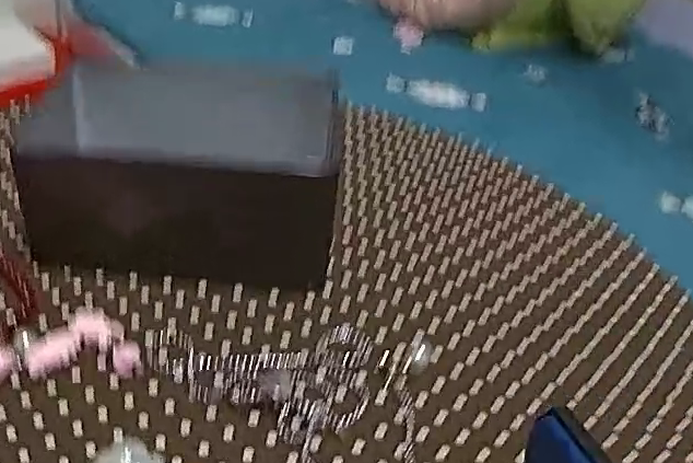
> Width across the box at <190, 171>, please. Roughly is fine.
approximately 14 cm
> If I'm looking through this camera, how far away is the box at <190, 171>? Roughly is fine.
approximately 28 cm
